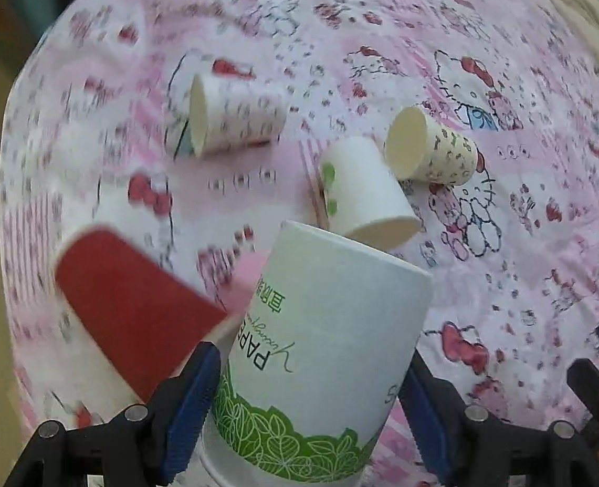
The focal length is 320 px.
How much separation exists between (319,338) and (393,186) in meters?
0.175

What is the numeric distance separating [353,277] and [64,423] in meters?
0.291

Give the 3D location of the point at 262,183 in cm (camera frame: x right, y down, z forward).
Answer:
(-3.2, -5.3, 28.2)

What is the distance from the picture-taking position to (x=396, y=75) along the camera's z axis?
347 millimetres

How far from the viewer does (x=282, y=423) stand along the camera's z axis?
78 mm

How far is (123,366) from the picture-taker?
6.23 inches

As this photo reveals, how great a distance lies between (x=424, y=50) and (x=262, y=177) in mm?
306

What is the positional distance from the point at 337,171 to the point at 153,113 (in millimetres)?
191

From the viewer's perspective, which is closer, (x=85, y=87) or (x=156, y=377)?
(x=156, y=377)

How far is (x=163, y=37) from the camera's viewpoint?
31.9 centimetres

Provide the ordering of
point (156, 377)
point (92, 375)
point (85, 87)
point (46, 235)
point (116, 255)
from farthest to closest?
point (85, 87) → point (46, 235) → point (92, 375) → point (116, 255) → point (156, 377)

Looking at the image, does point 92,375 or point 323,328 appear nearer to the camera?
point 323,328

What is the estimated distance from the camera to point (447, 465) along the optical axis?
0.184 ft

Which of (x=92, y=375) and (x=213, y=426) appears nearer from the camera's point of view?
(x=213, y=426)

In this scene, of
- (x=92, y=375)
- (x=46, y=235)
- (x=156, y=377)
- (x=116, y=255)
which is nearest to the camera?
(x=156, y=377)

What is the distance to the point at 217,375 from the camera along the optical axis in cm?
9.8

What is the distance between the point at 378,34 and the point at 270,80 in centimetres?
18.0

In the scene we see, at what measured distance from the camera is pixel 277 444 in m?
0.077

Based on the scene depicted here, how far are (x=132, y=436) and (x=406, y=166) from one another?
27.6 cm

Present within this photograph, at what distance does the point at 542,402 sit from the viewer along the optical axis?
237mm

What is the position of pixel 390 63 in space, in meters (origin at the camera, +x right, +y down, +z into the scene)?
(0.112, -0.229, 0.352)

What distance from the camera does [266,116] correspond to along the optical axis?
0.253 metres

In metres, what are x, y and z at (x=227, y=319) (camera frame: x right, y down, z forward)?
(-0.042, 0.044, 0.181)
